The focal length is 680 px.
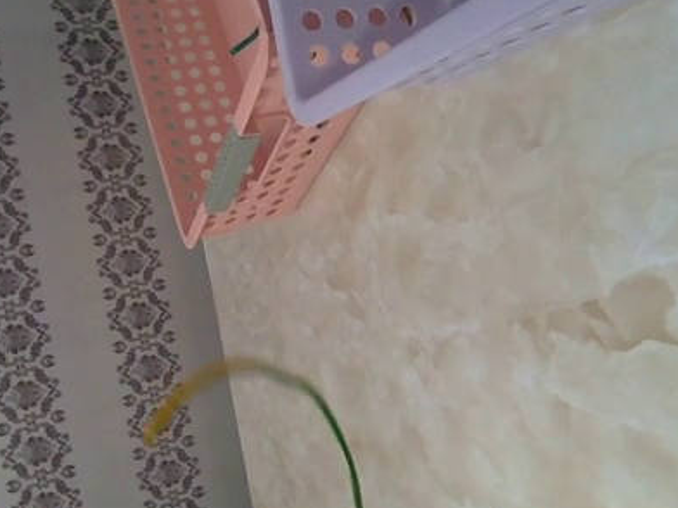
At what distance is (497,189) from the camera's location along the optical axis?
30.7cm

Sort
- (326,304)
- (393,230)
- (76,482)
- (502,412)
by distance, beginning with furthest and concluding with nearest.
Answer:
(76,482) > (326,304) > (393,230) > (502,412)

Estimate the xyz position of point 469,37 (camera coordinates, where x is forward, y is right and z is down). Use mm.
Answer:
(185, 34, -57)

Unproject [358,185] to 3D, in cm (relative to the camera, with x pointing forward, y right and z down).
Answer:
(40.9, 1.1, -4.0)

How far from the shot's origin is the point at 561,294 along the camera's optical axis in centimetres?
28.2

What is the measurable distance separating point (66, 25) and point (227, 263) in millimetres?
336

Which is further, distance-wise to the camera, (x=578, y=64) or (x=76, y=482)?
(x=76, y=482)

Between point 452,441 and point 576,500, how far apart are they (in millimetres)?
83

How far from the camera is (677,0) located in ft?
0.734

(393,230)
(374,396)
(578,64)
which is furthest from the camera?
(374,396)

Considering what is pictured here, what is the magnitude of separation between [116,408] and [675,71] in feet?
2.098

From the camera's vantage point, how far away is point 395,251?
385mm

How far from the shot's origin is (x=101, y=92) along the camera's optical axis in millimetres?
745

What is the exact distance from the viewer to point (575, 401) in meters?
0.283

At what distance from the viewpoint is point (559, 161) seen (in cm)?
27.3

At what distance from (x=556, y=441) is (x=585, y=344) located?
1.96 inches

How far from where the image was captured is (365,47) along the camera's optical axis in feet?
0.969

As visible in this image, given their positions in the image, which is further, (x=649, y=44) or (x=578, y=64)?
(x=578, y=64)

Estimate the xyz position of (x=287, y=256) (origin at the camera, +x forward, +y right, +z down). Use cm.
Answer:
(52.0, -4.0, 0.2)

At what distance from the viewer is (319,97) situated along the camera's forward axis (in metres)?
0.260

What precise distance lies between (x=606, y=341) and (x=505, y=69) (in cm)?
11.6

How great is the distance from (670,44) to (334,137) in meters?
0.211

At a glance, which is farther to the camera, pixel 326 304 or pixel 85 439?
pixel 85 439
